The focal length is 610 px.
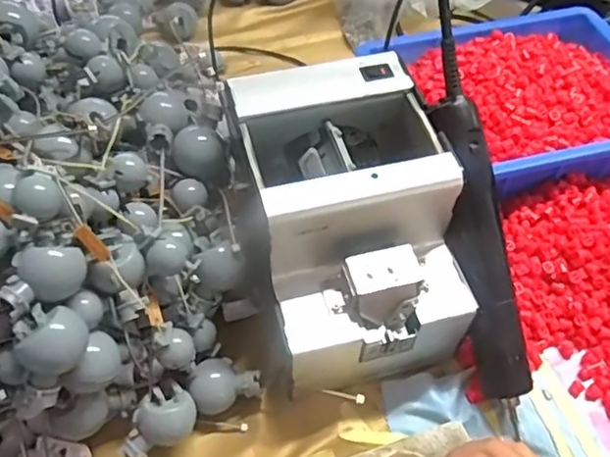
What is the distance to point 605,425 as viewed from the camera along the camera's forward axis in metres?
0.42

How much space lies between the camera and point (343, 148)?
1.308ft

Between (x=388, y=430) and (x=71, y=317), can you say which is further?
(x=388, y=430)

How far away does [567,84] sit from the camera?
1.756ft

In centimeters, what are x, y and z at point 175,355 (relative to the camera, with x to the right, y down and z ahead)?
(-8.0, 7.8, 37.5)

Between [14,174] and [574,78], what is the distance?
0.46 meters

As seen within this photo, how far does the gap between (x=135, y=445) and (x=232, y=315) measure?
114 mm

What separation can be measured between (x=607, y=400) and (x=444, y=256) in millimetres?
158

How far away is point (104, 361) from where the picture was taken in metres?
0.36

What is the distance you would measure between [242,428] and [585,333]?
0.855ft

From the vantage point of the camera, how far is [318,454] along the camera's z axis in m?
0.40

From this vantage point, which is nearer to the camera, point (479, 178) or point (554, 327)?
point (479, 178)

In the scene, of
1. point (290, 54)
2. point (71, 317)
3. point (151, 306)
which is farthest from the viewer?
point (290, 54)

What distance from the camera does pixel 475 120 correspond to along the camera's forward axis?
0.41 metres

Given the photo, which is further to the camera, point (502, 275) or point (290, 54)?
point (290, 54)

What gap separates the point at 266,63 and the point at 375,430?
0.41m

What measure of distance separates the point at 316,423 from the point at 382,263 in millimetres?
122

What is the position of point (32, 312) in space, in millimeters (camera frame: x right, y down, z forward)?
(-145, 45, 326)

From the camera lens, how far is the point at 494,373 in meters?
0.41

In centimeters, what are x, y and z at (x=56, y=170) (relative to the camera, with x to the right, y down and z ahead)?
(-14.2, -3.3, 34.8)

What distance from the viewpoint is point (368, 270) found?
375 mm

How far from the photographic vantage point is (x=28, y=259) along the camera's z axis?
1.083 ft

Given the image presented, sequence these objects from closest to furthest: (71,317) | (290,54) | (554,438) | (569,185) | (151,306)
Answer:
(71,317) < (151,306) < (554,438) < (569,185) < (290,54)
